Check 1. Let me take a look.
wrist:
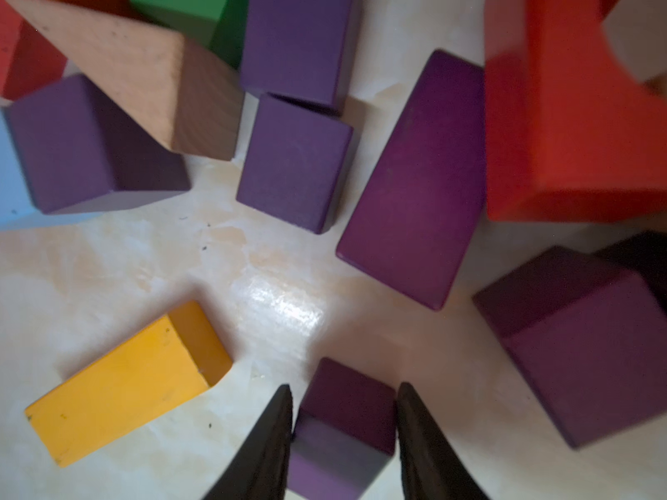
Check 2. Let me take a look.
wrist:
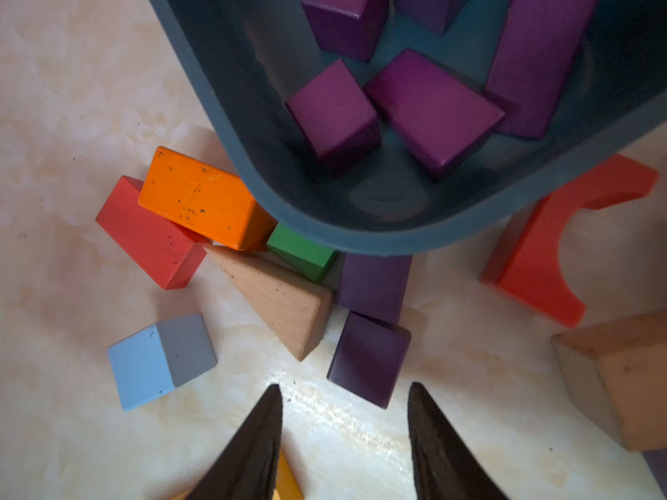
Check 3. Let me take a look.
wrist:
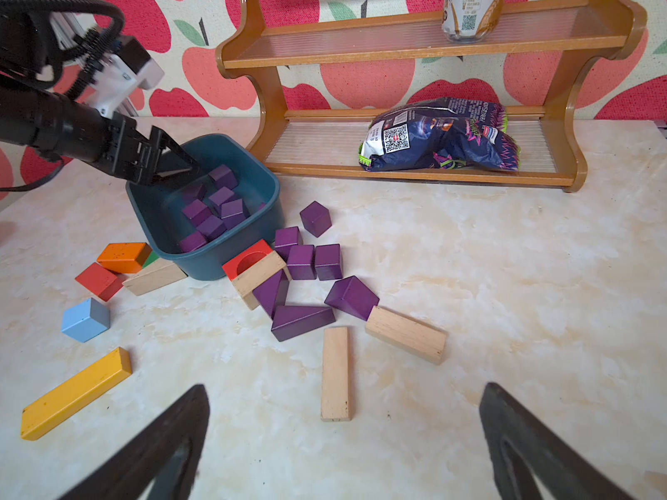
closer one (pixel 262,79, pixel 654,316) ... Pixel 654,316
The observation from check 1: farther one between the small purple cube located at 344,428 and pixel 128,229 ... Pixel 128,229
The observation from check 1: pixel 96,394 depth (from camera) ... 11.3 cm
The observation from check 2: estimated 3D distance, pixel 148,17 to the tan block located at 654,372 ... 29.6 cm
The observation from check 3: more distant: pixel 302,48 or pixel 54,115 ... Pixel 302,48
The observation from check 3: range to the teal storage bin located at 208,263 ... 33.5 cm
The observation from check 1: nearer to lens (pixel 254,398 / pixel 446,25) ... Pixel 446,25
